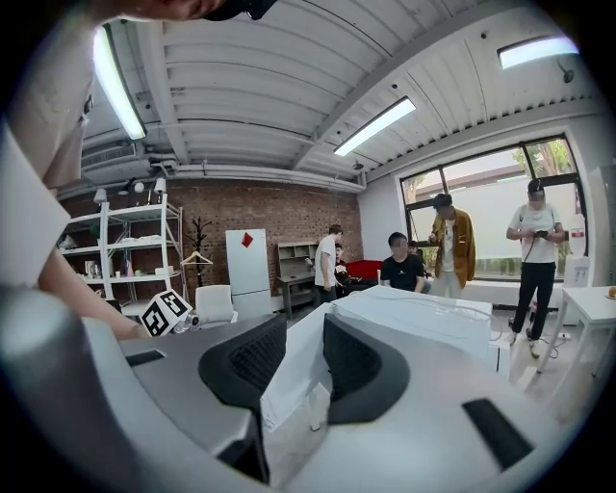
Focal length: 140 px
**Question:** Work out how far point 232,299 is from the camera's viewpoint. In centimeters, please. Round it. Write numbers in words.
**Answer:** One hundred seventy-four centimetres

**Question:** How far is point 232,299 from point 415,162? In centimeters, please. Round it. Write numbers in words.
**Answer:** Four hundred three centimetres

**Question:** What's the camera depth reading for point 392,231? In centimeters, please. Round it. Write numbers in words.
**Answer:** Three hundred three centimetres

**Question:** Give me the direct distance from point 419,162 to point 425,155. In centimeters, please. Round it. Write numbers in words.
**Answer:** Twenty-three centimetres

**Question:** How far back from the lens is point 425,155? In centimeters, please. Round it. Write numbers in words.
**Answer:** Two hundred two centimetres

**Question:** Compute the depth of point 415,162 in camera coordinates. In centimeters, please. Round it. Write numbers in words.
**Answer:** Two hundred thirty-two centimetres

**Question:** Guess how far point 258,287 is from the lens. In centimeters, please. Round it. Write numbers in words.
**Answer:** One hundred ninety-two centimetres

**Question:** Estimate depth: point 404,173. In centimeters, please. Round it. Write numbers in words.
**Answer:** Two hundred sixty-six centimetres

